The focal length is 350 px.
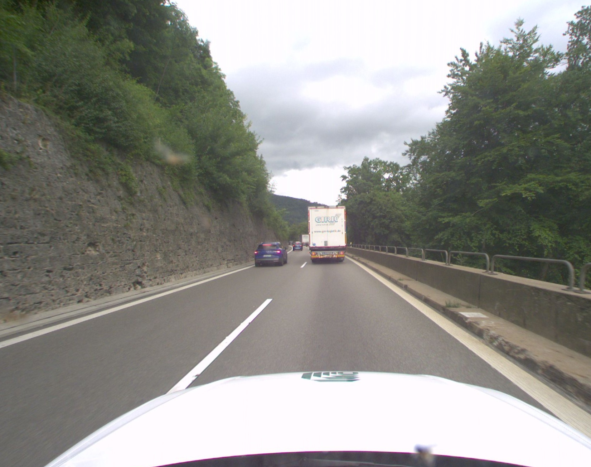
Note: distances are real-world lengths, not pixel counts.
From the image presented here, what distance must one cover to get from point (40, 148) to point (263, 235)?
2948cm

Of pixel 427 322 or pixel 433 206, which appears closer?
pixel 427 322

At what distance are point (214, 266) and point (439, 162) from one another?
19.4 meters

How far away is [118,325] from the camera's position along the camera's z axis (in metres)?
6.89

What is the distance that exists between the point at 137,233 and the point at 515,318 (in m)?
11.7

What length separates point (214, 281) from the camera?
1453 centimetres

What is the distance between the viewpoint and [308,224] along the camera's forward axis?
2296 cm

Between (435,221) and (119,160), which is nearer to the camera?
(119,160)

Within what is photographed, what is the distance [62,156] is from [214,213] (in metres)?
12.1

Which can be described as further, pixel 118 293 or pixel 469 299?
pixel 118 293

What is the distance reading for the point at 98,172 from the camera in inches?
442

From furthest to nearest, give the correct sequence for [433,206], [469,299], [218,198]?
1. [433,206]
2. [218,198]
3. [469,299]

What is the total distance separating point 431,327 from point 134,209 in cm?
1095

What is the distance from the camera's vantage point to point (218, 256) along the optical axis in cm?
2058

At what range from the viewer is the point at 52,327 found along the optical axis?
691 centimetres

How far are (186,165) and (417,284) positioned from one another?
1248 cm

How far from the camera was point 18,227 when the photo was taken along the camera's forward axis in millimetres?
8059

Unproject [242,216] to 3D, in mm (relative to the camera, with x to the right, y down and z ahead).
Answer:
(-4306, -1383, 30130)

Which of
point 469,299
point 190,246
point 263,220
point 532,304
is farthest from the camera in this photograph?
point 263,220

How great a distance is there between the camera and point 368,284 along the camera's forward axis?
11.9 metres

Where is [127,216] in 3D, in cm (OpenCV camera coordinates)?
(-556, -55, 1225)

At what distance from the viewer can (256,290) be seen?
1120 centimetres

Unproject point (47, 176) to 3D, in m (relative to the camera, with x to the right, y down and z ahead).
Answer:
(-6.11, -1.40, 9.29)
